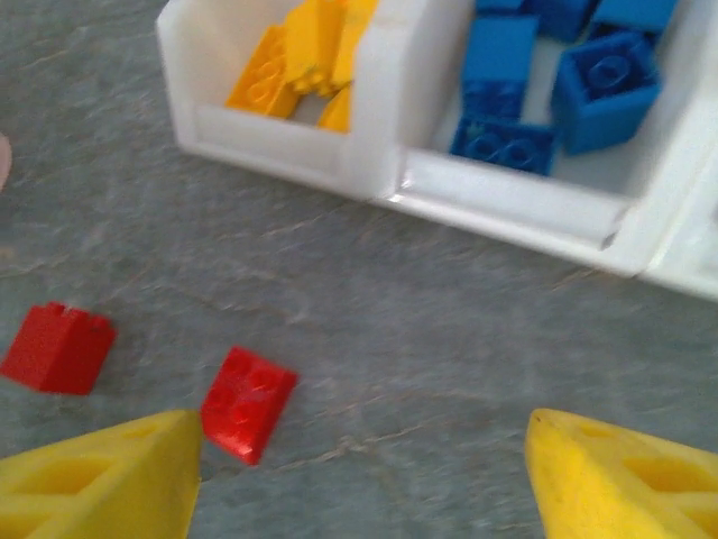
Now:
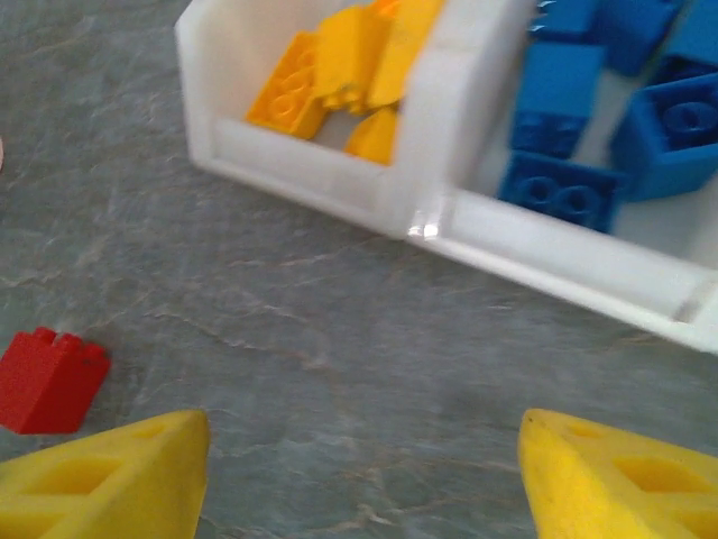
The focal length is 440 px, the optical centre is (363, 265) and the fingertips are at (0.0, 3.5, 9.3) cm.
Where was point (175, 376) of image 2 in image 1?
[174, 339]
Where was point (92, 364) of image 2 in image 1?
[99, 332]
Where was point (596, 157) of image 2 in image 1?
[539, 118]
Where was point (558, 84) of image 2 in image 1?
[496, 53]
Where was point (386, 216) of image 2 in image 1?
[350, 179]
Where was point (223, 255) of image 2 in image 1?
[213, 230]
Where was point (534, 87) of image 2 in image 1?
[477, 57]
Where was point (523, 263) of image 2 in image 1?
[474, 211]
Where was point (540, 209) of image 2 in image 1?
[487, 163]
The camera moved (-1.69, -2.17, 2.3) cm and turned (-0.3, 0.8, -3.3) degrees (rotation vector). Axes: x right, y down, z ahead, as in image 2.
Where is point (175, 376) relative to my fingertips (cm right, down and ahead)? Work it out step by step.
Match in image 1: (174, 339)
Lens distortion: small
Without the rotation = (174, 339) rotated by (0.3, -0.8, 3.3) degrees = (163, 326)
Parallax in y = 326 - 376 = -50 px
Pixels from centre = 326 - 265 = 61 px
Depth = (focal length · move down - pixels from centre · move ahead) / parallax = (440 · (-2.17) - 61 · 2.3) / (-50) = (-954.8 - 140.3) / (-50) = -1095.1 / (-50) = 21.9 cm
Right of the camera = (x - centre x) · depth / focal length = (175 - 363) · 21.9 / 440 = -9.4 cm
Down from the camera = (y - centre y) · depth / focal length = (376 - 265) · 21.9 / 440 = 5.5 cm
Offset = (right, down, depth) - fingertips = (-9.4, 5.5, 21.9) - (0.0, 3.5, 9.3) = (-9.4, 2.0, 12.6) cm
Is that point where the fingertips would close? no
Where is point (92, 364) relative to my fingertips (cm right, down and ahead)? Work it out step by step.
Match in image 1: (99, 332)
Lens distortion: small
Without the rotation = (99, 332) rotated by (0.3, -0.8, 3.3) degrees = (87, 315)
Parallax in y = 315 - 364 = -49 px
Pixels from centre = 315 - 265 = 50 px
Depth = (focal length · move down - pixels from centre · move ahead) / parallax = (440 · (-2.17) - 50 · 2.3) / (-49) = (-954.8 - 115) / (-49) = -1069.8 / (-49) = 21.8 cm
Right of the camera ≈ -13.6 cm
Down from the camera ≈ 4.9 cm
Offset = (right, down, depth) - fingertips = (-13.6, 4.9, 21.8) - (0.0, 3.5, 9.3) = (-13.6, 1.4, 12.5) cm
Is that point where the fingertips would close? no
